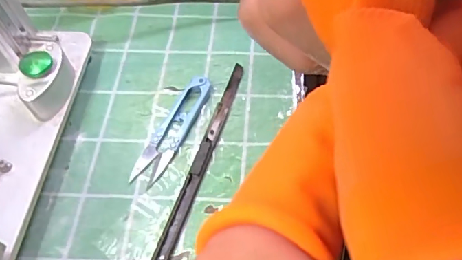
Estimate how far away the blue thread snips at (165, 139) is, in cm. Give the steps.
Edge pixels: (202, 76), (131, 183)
True size ≈ 10.1 cm
Apparent size = √((202 − 131)² + (183 − 76)²) = 128 px
Focal length ≈ 420 px
Depth = focal length × true size / apparent size = 420 × 10.1 / 128 = 33.1 cm
